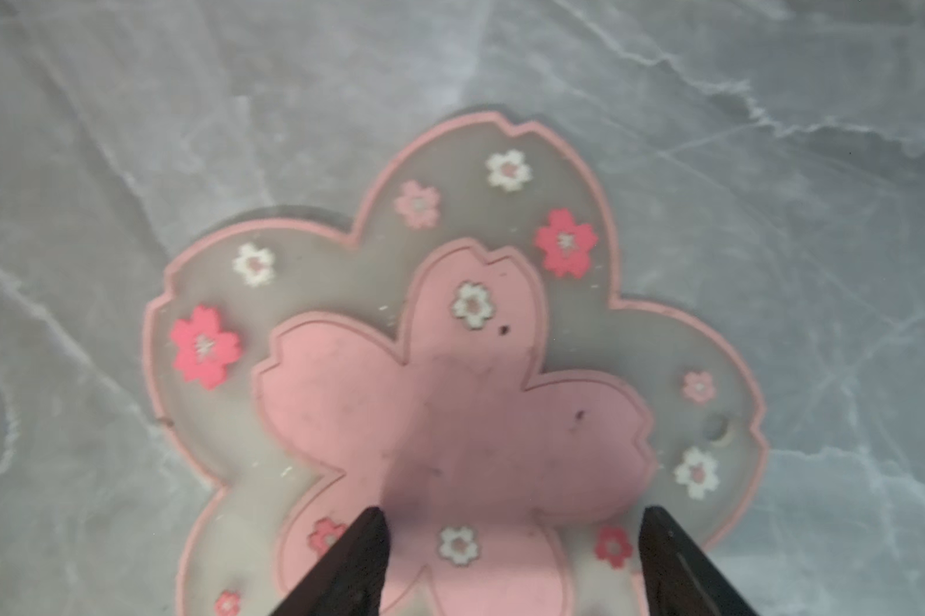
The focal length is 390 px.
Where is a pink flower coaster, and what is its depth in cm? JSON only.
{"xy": [441, 378], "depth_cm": 10.1}
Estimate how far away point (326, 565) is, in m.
0.074
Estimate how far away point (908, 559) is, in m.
0.105
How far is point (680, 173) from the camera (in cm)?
10.0
